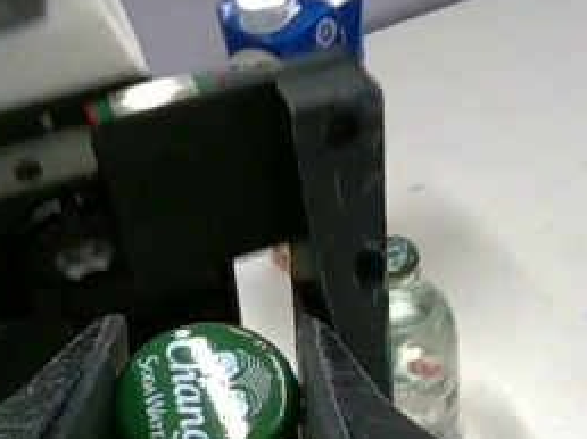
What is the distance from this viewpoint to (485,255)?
2.201ft

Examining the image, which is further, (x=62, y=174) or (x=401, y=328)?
(x=401, y=328)

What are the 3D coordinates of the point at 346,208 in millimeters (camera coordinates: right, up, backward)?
(11, 2, -197)

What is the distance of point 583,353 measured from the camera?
23.57 inches

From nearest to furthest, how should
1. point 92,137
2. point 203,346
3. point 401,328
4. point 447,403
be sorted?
point 203,346, point 92,137, point 401,328, point 447,403

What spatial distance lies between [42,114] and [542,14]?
75.9cm

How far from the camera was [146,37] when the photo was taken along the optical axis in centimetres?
81.8

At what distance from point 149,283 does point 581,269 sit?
49.9 cm

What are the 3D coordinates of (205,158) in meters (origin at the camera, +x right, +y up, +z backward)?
(-0.020, 0.014, -0.198)

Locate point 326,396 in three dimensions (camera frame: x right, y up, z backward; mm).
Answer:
(4, -23, -114)

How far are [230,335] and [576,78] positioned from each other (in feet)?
2.382

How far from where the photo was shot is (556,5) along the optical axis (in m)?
0.878

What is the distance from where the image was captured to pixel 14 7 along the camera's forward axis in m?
0.160

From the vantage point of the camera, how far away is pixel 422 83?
82.5cm

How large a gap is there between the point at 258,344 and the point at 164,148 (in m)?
0.072

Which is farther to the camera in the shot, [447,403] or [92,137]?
[447,403]

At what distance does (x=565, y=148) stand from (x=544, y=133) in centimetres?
2.5

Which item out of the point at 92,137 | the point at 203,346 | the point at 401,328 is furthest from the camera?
the point at 401,328

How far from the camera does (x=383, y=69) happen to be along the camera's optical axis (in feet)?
2.782

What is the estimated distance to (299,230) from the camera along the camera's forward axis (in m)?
0.202

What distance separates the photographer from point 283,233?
215 mm

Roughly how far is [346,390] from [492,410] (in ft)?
1.602
